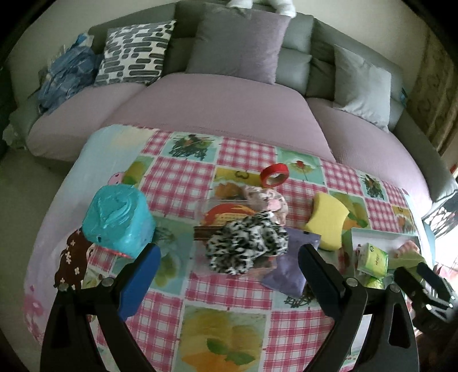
If this photo were rotated 90 degrees clockwise, would the yellow sponge @ (329, 213) end up nearer the bottom or top?
bottom
Does the turquoise tissue pack @ (118, 222) lie within pixel columns width / 2 to width?
no
If the purple pouch @ (286, 279) shifted slightly right in the frame, would the horizontal distance between the purple pouch @ (286, 279) and the turquoise tissue pack @ (118, 222) shrink?
no
If the items were listed from top to bottom as they appear in the image, would the yellow sponge @ (329, 213) come after the purple pouch @ (286, 279)?
no
Want the yellow sponge @ (329, 213) closer to the image centre? Push it from which side, right or left?
right
Suppose a laser rangefinder on the camera measures both. Which reflection returns sooner, the yellow sponge @ (329, 213) or the turquoise tissue pack @ (118, 222)?
the turquoise tissue pack
